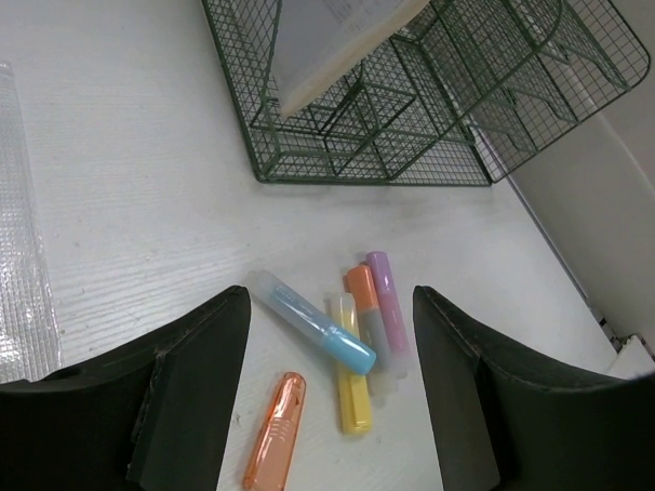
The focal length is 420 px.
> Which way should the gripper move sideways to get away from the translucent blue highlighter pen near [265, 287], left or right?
right
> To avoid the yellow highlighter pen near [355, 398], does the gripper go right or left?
left
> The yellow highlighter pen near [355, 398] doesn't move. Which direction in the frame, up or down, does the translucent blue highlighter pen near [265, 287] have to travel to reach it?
down
